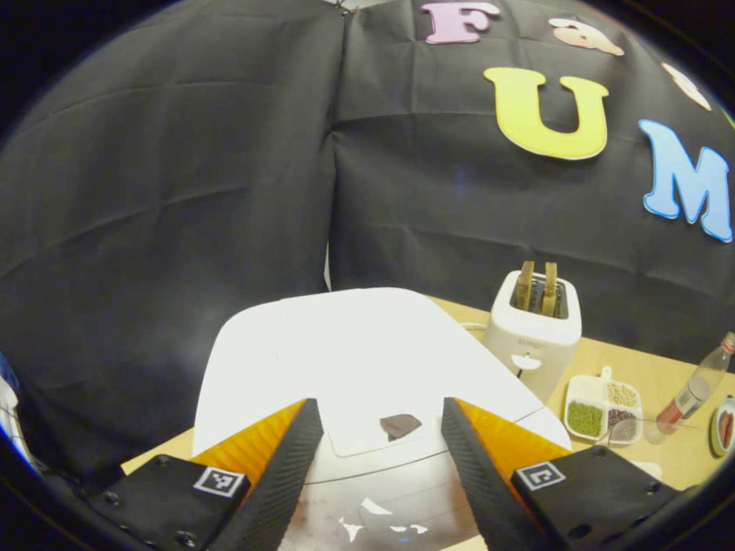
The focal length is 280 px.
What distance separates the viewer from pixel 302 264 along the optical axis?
658mm

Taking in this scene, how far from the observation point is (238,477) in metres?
0.058

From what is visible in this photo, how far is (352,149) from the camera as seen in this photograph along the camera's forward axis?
633 millimetres

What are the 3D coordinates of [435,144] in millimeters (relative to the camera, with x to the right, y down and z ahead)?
(145, -324, 529)

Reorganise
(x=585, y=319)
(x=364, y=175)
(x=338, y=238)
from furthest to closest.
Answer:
(x=338, y=238), (x=364, y=175), (x=585, y=319)

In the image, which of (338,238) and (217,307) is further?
(338,238)

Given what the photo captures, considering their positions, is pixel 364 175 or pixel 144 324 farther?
pixel 364 175

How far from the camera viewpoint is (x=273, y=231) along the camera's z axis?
585 millimetres

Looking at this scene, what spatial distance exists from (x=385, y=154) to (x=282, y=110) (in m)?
0.270

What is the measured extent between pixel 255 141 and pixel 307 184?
173 mm

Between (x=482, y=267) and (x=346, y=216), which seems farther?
(x=346, y=216)

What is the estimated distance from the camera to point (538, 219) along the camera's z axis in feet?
1.551

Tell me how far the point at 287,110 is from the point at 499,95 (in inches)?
18.16

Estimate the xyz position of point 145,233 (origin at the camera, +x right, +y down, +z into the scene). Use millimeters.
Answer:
(-414, -95, 392)

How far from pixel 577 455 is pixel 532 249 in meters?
0.536

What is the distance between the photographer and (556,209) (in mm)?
445

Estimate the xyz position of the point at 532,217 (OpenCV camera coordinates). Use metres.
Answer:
(0.330, -0.138, 0.478)

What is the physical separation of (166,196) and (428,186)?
54.1 cm

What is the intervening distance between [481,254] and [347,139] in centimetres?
45.8

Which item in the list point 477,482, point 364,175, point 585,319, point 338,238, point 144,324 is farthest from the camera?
point 338,238

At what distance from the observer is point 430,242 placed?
24.51 inches

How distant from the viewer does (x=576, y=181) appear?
0.401 meters

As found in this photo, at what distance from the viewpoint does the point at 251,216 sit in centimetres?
54.0
